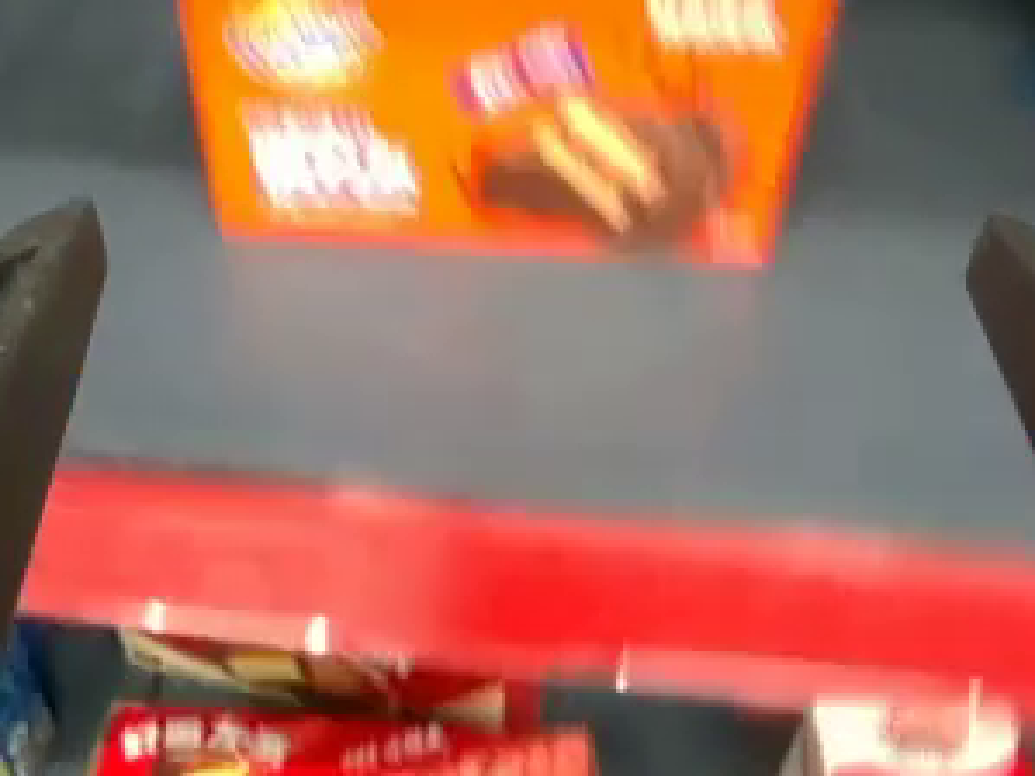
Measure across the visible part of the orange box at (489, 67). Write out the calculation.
Actual size ≈ 17.8 cm
Endpoints: (189, 61), (819, 74)
Size in pixels = sqrt((819 - 189)^2 + (74 - 61)^2) = 630 px
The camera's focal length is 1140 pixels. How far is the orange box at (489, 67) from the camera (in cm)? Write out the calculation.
Distance = focal length * actual size / size in pixels = 1140 * 17.8 / 630 = 32.2 cm
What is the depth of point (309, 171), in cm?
34.9
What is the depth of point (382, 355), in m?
0.326
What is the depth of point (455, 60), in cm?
32.0
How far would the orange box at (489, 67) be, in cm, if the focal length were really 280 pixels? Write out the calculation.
Distance = focal length * actual size / size in pixels = 280 * 17.8 / 630 = 7.9 cm
